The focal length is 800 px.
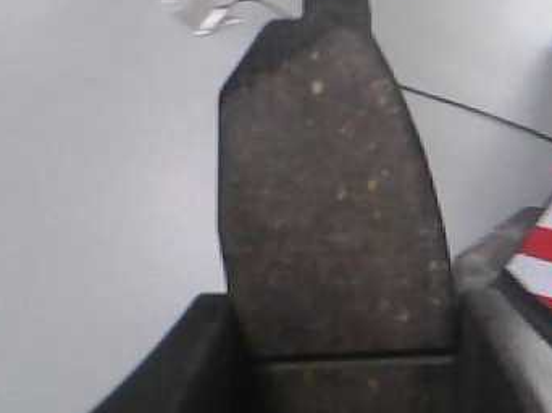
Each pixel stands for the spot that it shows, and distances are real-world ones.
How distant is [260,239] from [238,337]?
0.01 meters

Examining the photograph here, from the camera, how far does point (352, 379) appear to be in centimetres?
12.0

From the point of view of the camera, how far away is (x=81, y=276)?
1.41 m

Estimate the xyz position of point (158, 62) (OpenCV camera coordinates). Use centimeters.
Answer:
(-27.0, -33.4, 185.0)

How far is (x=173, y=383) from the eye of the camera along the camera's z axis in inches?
3.87

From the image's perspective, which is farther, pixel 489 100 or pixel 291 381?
pixel 489 100

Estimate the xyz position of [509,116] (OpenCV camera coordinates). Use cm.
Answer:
(55.0, -21.0, 183.3)

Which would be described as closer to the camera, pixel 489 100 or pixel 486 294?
pixel 486 294

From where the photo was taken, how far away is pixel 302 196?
0.414 feet

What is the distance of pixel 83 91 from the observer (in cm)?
174.9

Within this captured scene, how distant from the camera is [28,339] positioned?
1.31m

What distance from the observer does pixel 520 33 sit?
6.884 feet

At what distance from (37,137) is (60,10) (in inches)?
18.44

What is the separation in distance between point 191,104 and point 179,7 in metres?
0.39

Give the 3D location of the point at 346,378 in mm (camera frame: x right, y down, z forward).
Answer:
(10, 25, 120)

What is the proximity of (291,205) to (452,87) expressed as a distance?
1.84 m

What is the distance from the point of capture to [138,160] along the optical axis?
63.59 inches

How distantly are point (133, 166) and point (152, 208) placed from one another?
121 millimetres

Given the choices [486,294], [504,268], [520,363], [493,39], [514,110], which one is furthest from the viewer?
[493,39]

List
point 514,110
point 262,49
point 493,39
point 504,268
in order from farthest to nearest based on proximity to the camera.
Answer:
point 493,39 → point 514,110 → point 504,268 → point 262,49

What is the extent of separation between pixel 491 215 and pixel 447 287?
60.51 inches

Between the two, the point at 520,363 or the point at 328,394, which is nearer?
the point at 520,363

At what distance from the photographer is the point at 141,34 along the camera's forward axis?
1.92 m
